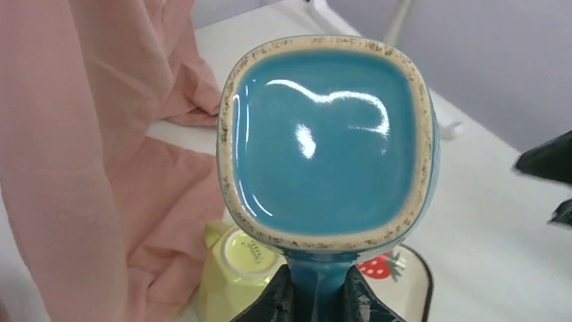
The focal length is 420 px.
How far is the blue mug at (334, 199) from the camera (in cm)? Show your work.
True size: about 4.8 cm
Opposite edges: (225, 199), (429, 199)
Size in pixels = 429 - 225 = 204 px
Depth = focal length * true size / size in pixels = 420 * 4.8 / 204 = 9.9 cm
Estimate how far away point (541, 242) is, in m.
0.580
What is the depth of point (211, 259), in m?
0.325
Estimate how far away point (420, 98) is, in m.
0.095
